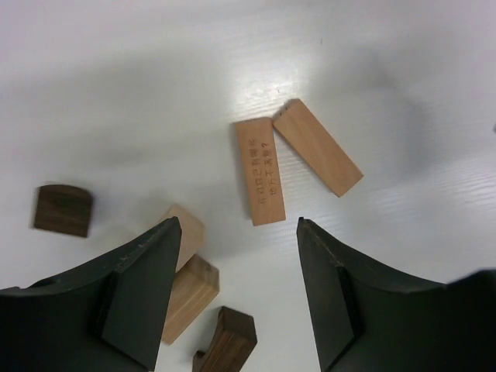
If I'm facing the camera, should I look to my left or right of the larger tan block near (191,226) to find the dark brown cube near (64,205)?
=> right
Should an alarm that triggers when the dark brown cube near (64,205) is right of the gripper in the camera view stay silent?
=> yes
